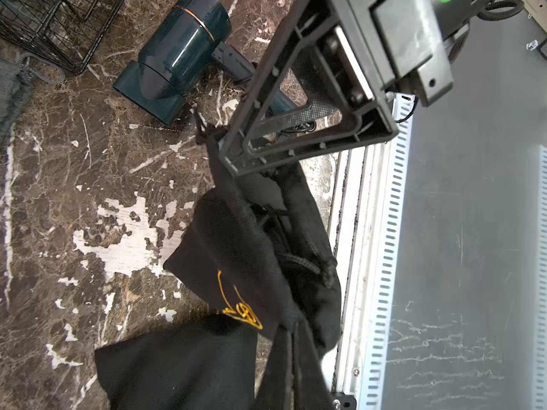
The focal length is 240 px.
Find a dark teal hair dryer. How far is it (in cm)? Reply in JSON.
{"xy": [175, 52], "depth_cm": 28.4}
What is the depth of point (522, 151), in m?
0.512
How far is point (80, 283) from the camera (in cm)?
28.7
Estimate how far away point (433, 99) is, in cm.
10.2
